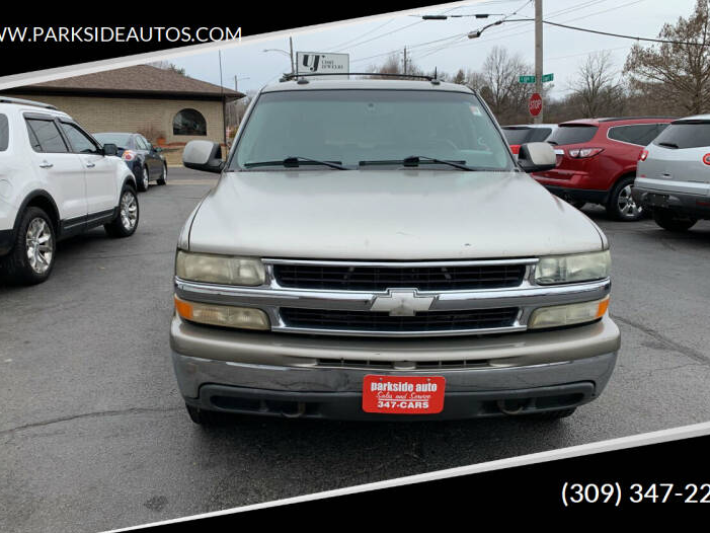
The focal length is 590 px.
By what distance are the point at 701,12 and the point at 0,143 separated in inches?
1222

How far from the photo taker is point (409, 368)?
7.64ft

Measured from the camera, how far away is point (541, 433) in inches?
120

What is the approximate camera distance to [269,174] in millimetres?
3393

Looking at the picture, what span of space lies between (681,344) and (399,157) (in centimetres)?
260

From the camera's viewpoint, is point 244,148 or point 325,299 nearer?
point 325,299

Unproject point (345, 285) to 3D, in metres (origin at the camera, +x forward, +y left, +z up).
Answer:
(2.36, 0.04, -0.07)

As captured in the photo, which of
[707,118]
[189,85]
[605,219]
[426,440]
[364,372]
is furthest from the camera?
[189,85]

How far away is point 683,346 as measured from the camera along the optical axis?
4.34 meters

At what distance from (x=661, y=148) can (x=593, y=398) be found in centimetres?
715

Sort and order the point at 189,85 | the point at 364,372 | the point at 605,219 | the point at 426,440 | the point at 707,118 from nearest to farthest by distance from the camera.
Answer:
the point at 364,372
the point at 426,440
the point at 707,118
the point at 605,219
the point at 189,85

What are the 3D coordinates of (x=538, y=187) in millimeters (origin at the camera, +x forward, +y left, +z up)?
(3222, -1007, 431)

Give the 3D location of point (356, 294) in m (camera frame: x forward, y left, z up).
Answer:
(2.33, 0.00, -0.11)

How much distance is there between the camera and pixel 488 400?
238 cm

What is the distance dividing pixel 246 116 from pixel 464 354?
8.06 feet

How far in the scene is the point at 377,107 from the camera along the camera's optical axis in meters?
3.89

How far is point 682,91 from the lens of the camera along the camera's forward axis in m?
28.2

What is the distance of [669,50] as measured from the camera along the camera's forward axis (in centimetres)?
2811

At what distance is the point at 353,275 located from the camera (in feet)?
7.71

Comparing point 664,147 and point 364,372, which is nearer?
point 364,372

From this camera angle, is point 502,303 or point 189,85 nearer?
point 502,303

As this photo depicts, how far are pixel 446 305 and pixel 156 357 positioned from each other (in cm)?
251

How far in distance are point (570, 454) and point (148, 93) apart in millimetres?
29570
